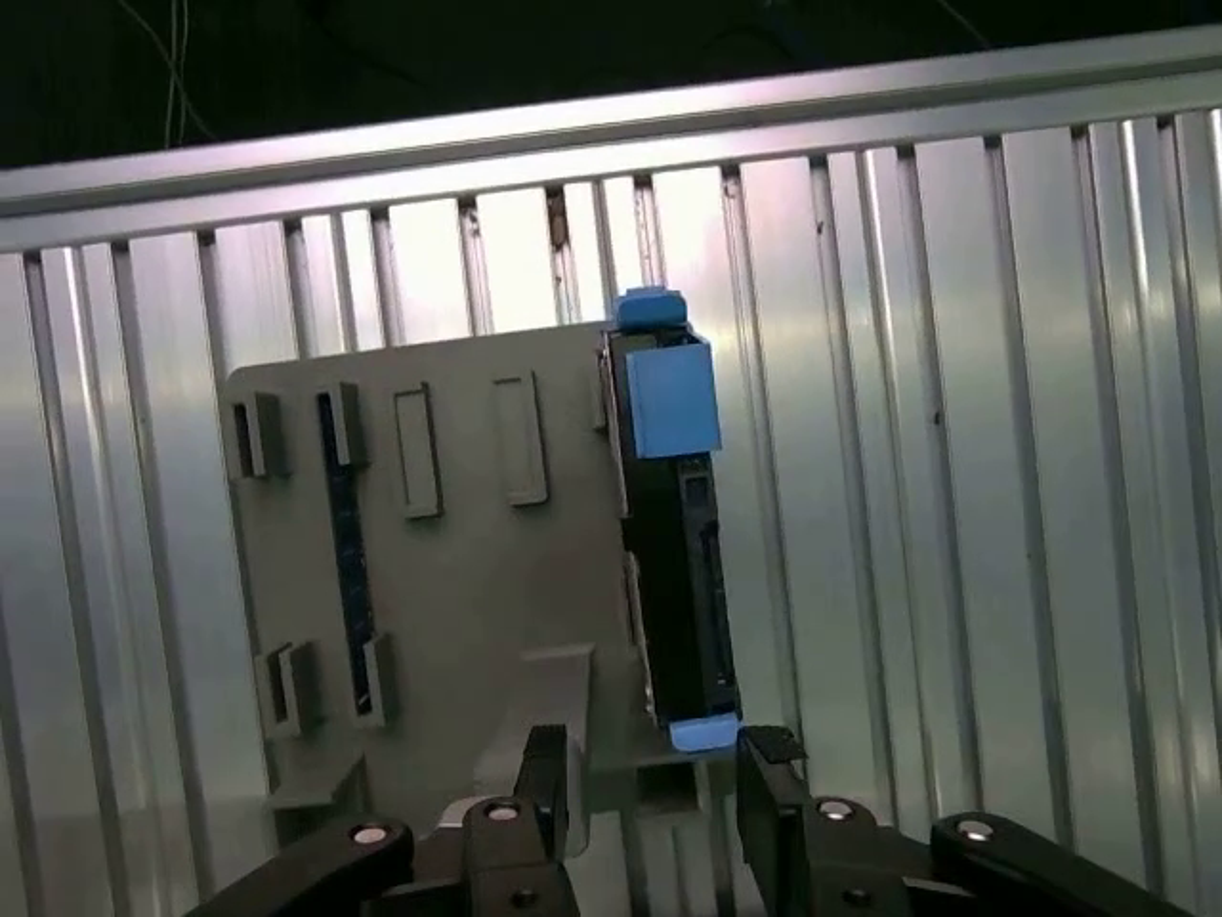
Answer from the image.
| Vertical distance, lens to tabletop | 13.6 in. |
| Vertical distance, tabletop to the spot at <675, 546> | 6.2 in. |
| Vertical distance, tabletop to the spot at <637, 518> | 6.2 in. |
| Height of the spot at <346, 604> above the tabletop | 1.3 in. |
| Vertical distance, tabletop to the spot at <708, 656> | 6.2 in. |
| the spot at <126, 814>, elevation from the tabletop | 0.0 in. |
